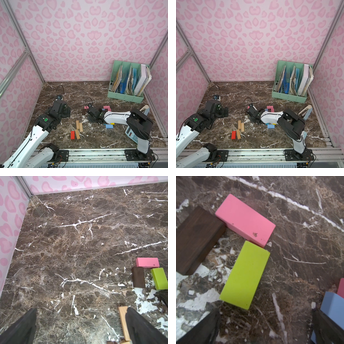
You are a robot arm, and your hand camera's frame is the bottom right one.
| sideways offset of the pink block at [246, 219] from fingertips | 2.3 cm left |
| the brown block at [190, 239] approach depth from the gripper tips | 2.3 cm |
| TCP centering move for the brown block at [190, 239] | 7.1 cm left, 6.5 cm up |
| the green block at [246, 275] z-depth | 9.6 cm |
